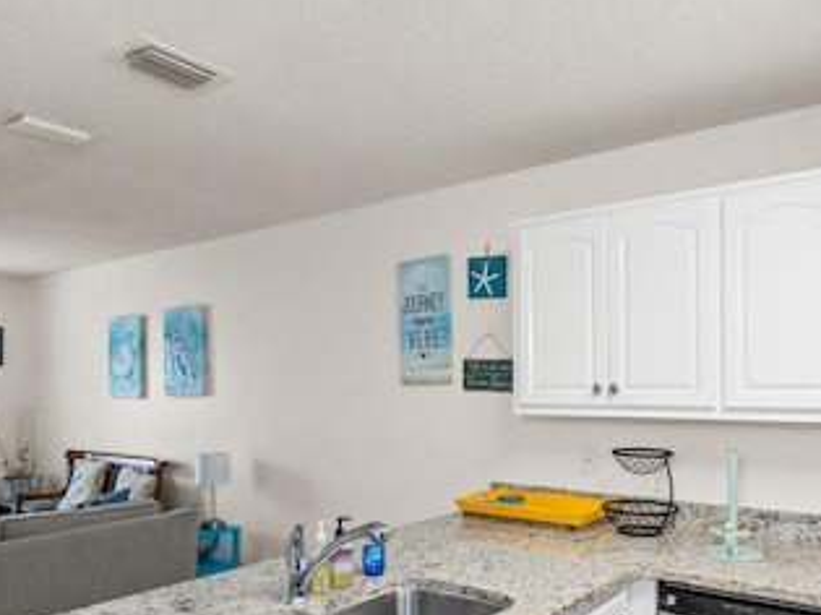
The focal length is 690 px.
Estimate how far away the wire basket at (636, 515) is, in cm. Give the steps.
Opposite edges: (603, 507), (678, 511)
True span ~ 27.7 cm
Span in the image = sqrt((678 - 603)**2 + (511 - 507)**2) = 75 px
Distance = focal length * true span / span in the image = 690 * 27.7 / 75 = 254.8 cm
